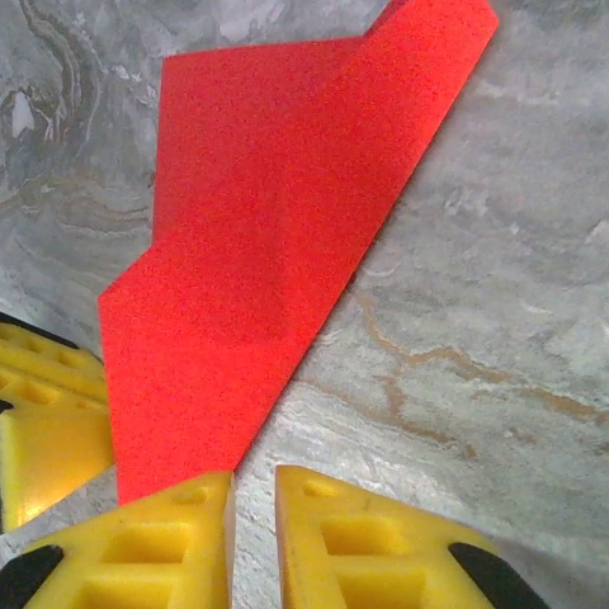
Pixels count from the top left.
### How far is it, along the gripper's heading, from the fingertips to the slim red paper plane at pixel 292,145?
31 millimetres

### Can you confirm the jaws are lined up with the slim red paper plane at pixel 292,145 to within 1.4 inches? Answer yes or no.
No

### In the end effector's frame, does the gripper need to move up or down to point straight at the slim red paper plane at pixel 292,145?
Up

